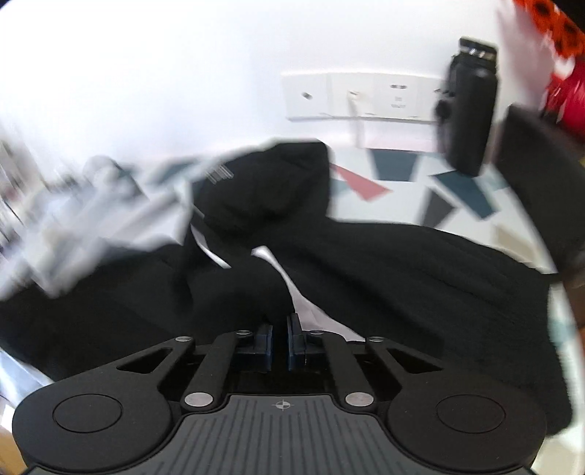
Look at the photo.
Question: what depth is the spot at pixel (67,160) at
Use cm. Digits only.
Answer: 64.8

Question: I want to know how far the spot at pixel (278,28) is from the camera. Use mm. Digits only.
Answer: 363

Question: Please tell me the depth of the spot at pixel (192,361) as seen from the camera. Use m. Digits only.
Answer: 0.081

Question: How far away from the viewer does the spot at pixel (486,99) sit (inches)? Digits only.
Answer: 11.1

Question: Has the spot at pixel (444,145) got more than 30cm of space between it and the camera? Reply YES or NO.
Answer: YES

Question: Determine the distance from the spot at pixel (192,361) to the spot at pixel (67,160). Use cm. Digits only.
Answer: 91.6

